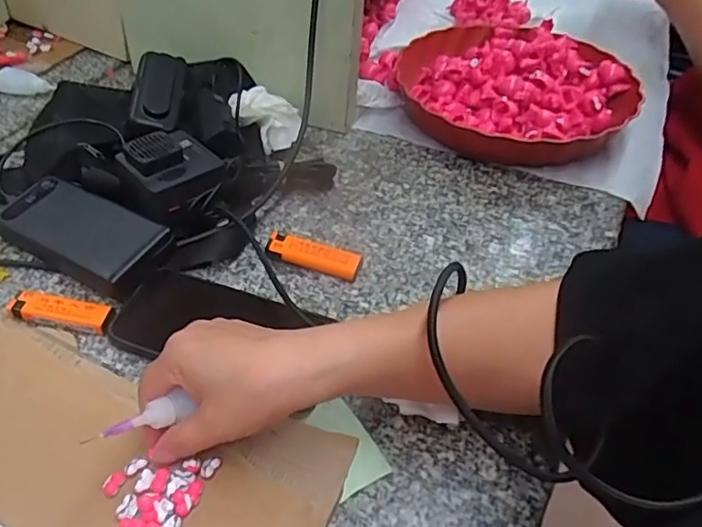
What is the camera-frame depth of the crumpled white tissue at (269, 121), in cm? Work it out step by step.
Edge pixels: (241, 91), (290, 147)
Physical span parallel to the image plane ≈ 7.6 cm
Span in the image = √((290 - 241)² + (147 - 91)²) = 74 px
Focal length ≈ 580 px
Distance from the camera = focal length × physical span / span in the image = 580 × 7.6 / 74 = 59.6 cm
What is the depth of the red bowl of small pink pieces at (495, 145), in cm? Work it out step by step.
Edge pixels: (395, 74), (638, 112)
Physical span parallel to the image plane ≈ 26.3 cm
Span in the image = √((638 - 395)² + (112 - 74)²) = 246 px
Distance from the camera = focal length × physical span / span in the image = 580 × 26.3 / 246 = 62.0 cm
